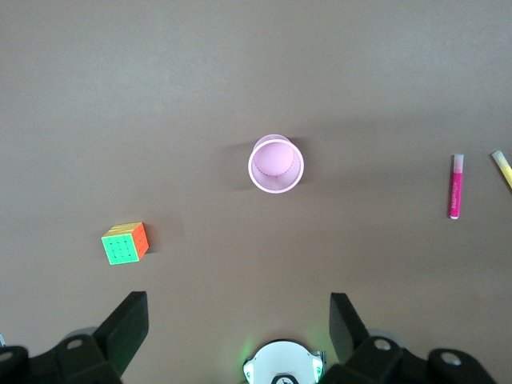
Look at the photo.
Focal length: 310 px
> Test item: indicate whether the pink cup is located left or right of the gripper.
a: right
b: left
a
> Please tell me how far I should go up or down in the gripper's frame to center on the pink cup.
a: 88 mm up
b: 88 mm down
a
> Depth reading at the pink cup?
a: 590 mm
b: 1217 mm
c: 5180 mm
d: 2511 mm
a
